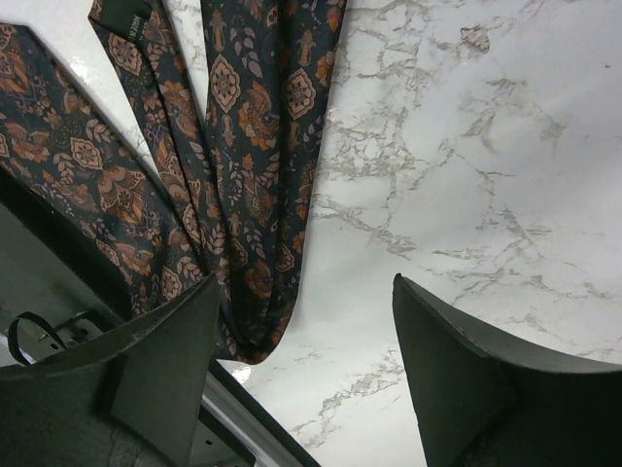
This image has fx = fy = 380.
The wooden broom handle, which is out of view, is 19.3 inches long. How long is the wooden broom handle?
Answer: The wooden broom handle is 19.3 inches long.
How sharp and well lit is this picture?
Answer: Fairly sharp and brightly lit
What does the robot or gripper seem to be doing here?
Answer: It seems to be handling or folding a piece of patterned fabric on a marbled surface.
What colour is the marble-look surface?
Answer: White with grey-beige veining
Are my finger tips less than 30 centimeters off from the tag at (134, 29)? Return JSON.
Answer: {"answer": true}
